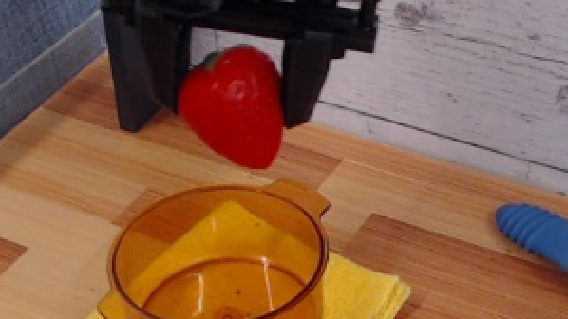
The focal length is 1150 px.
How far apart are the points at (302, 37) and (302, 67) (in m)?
0.013
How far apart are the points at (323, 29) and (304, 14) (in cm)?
1.3
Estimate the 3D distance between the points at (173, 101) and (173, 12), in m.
0.042
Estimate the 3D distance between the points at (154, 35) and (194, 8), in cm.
1.7
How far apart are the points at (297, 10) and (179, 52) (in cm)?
4.7
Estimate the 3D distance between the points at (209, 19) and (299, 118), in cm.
5.2
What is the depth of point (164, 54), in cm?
42.2
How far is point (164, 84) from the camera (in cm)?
43.7
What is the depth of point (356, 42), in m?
0.422
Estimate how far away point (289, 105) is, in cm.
44.0
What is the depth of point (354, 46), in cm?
42.4
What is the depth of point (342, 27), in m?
0.417
